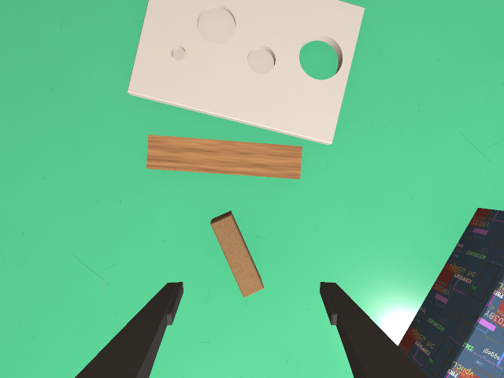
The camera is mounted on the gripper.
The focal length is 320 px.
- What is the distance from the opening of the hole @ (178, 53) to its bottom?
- approximately 5 millimetres
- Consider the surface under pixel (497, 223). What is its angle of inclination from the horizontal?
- approximately 90°
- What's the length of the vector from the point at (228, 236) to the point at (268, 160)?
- approximately 57 millimetres
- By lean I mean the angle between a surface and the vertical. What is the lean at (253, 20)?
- approximately 90°
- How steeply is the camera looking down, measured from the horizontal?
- approximately 86°
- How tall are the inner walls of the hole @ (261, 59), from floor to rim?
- approximately 7 millimetres
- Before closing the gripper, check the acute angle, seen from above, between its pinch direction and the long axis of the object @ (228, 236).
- approximately 66°
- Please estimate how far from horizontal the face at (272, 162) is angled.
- approximately 0°
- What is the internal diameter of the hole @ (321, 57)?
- approximately 29 millimetres
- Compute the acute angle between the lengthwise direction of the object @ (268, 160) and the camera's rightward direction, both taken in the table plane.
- approximately 4°
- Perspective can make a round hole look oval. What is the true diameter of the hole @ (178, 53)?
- approximately 9 millimetres
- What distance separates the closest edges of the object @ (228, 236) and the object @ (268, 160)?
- approximately 24 millimetres
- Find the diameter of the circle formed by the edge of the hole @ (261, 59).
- approximately 18 millimetres
